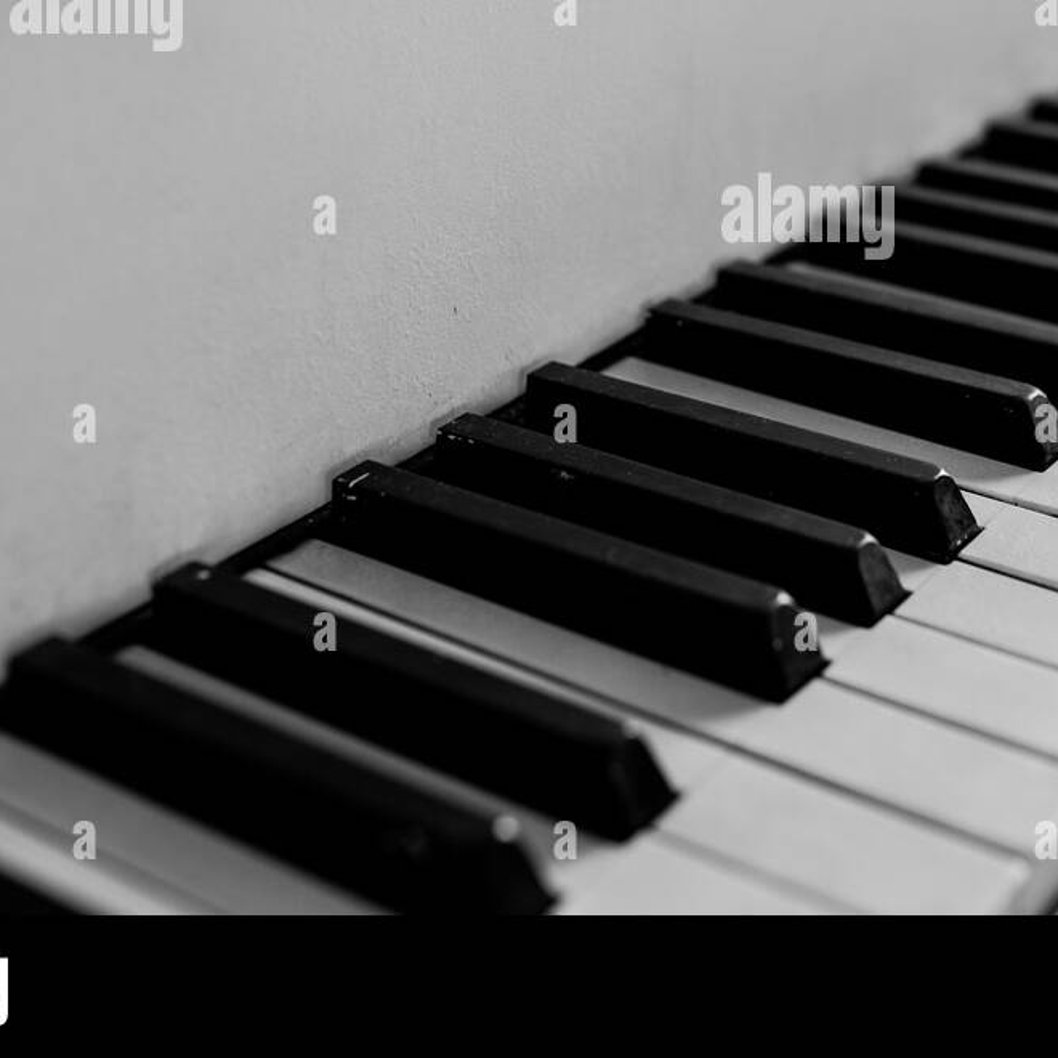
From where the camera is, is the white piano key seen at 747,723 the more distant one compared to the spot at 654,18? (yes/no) No
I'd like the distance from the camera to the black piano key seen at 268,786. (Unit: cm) Relative to the camera, the black piano key seen at 268,786 sits at a depth of 40.3 centimetres.
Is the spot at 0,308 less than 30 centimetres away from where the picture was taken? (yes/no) No
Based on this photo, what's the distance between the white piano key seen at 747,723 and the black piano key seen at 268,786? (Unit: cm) A string stretched from the white piano key seen at 747,723 to the black piano key seen at 268,786 would measure 7.3 centimetres.
